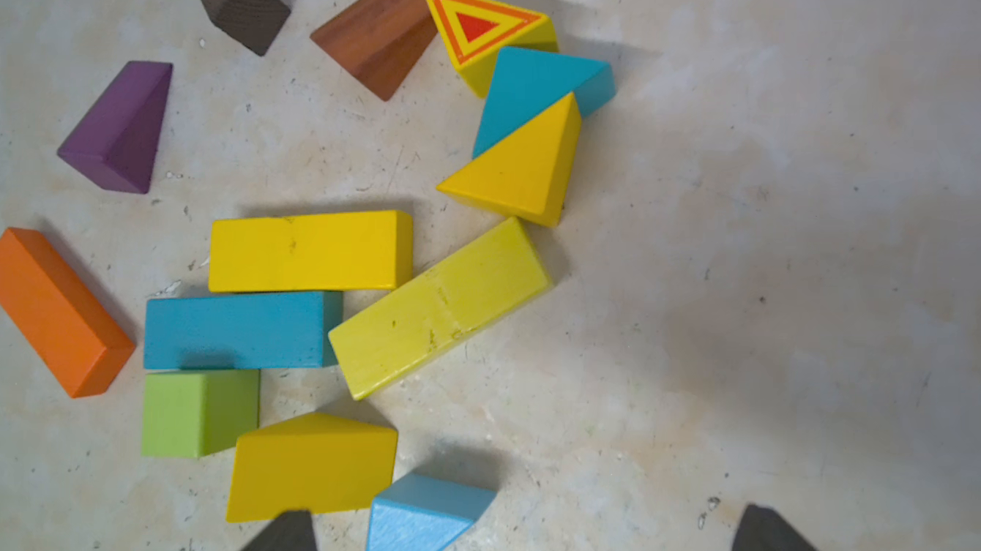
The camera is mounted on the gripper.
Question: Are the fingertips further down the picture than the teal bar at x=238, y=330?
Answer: yes

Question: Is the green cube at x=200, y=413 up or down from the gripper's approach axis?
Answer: down

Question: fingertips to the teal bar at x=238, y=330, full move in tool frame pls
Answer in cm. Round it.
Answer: left: 12cm, down: 4cm and forward: 11cm

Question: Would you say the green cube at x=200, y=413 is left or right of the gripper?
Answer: left

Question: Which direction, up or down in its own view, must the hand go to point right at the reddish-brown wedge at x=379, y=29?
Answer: up

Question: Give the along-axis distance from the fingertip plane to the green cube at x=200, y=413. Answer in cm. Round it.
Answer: about 8cm

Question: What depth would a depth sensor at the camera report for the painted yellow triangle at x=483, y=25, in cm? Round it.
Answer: about 18cm

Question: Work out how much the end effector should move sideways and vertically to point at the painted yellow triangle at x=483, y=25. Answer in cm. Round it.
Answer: left: 2cm and up: 7cm

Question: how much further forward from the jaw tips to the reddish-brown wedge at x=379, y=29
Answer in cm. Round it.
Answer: about 15cm

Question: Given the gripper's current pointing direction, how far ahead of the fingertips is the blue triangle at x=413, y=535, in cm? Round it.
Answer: about 4cm

